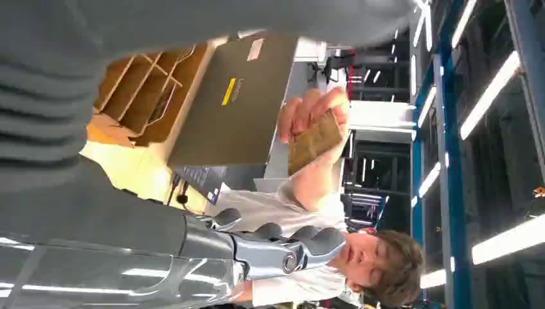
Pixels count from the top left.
Could you estimate how far the spot at pixel (509, 236) is from the camera?
A: 15.9 feet
B: 31.4 feet
C: 62.0 feet
D: 8.0 feet
-> D
Check: the spot at pixel (436, 64) nearer than 20 feet to camera?
A: Yes
B: No
-> A
Using depth, how far is the spot at pixel (383, 76) from the spot at pixel (369, 121)?
A: 17.4 feet
B: 6.2 feet
C: 3.7 feet
D: 10.4 feet
-> C
Need depth of the spot at pixel (383, 76) from the camera.
A: 218.4 feet
B: 21.0 feet
C: 100.1 feet
D: 45.9 feet
-> B
What's the depth of the spot at pixel (369, 121) in this frame?
A: 20.6 feet
B: 10.0 feet
-> A
Which is further into the scene, the spot at pixel (453, 133) or the spot at pixel (525, 277)?
A: the spot at pixel (453, 133)
B: the spot at pixel (525, 277)
-> A
